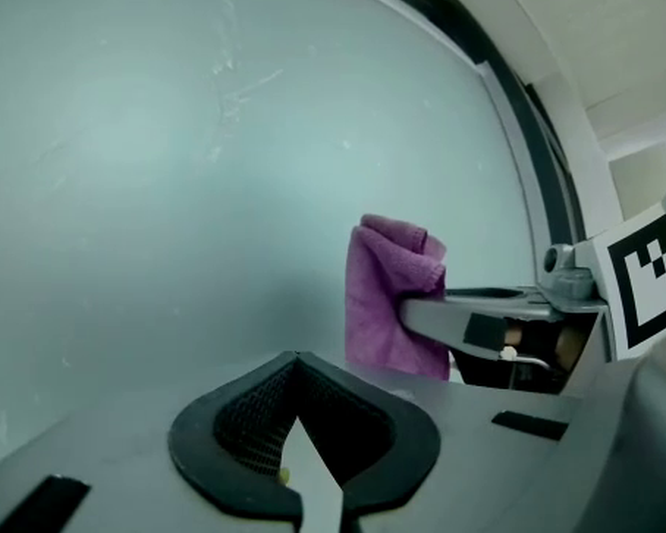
**What's the distance from my viewpoint to the point at x=319, y=62?
A. 12.3 cm B. 23.5 cm**
B

**Based on this photo, what's the distance between the point at x=233, y=336 and the point at x=319, y=62?
A. 18.0 cm B. 69.7 cm C. 35.4 cm**
C

**is the point at x=367, y=82 nearer to camera compared to the point at x=115, y=303
A. No B. Yes**
A

